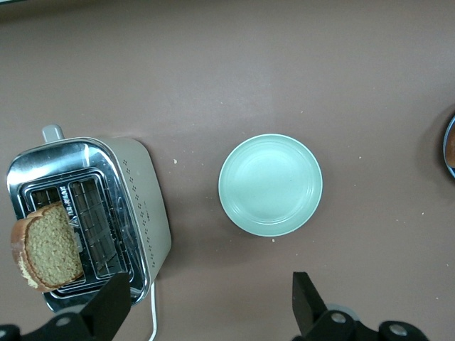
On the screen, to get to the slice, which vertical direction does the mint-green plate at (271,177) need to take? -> down
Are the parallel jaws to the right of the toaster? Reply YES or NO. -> YES
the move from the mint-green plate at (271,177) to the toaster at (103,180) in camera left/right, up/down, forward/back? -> left by 248 mm / down by 2 mm / back by 180 mm
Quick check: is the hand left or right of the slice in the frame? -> right
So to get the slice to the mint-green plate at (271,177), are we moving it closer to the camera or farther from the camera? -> farther
